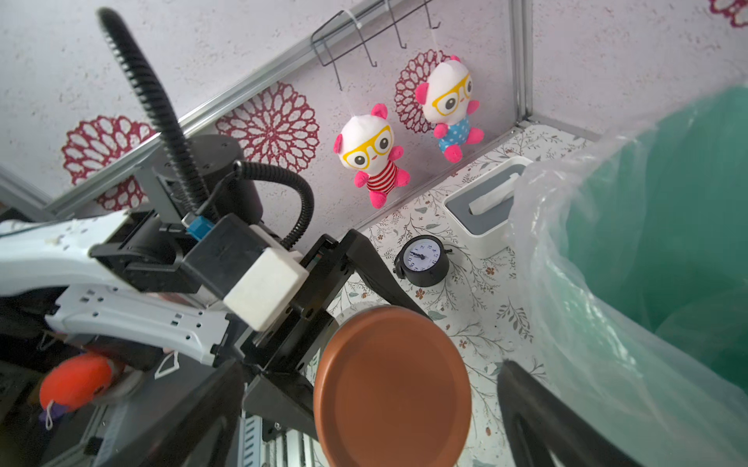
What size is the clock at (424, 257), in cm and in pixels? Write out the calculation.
Actual size ≈ 9.3 cm
Edges: (413, 284), (434, 237)
Apparent size = √((434 − 413)² + (284 − 237)²) = 51 px
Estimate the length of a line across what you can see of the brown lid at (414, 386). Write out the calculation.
Actual size ≈ 8.0 cm
Edges: (315, 386), (470, 386)
Apparent size = 470 − 315 = 155 px
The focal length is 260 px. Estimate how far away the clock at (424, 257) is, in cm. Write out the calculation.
Distance from the camera = focal length × actual size ÷ apparent size = 260 × 9.3 ÷ 51 = 47.4 cm
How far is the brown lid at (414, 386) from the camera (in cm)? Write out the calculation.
Distance from the camera = focal length × actual size ÷ apparent size = 260 × 8.0 ÷ 155 = 13.4 cm
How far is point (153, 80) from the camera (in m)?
0.099
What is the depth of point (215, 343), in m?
0.373
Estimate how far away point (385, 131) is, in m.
0.533
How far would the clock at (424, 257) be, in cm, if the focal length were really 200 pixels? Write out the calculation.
Distance from the camera = focal length × actual size ÷ apparent size = 200 × 9.3 ÷ 51 = 36.5 cm
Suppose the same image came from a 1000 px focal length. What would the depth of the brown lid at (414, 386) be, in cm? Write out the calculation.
Distance from the camera = focal length × actual size ÷ apparent size = 1000 × 8.0 ÷ 155 = 51.6 cm
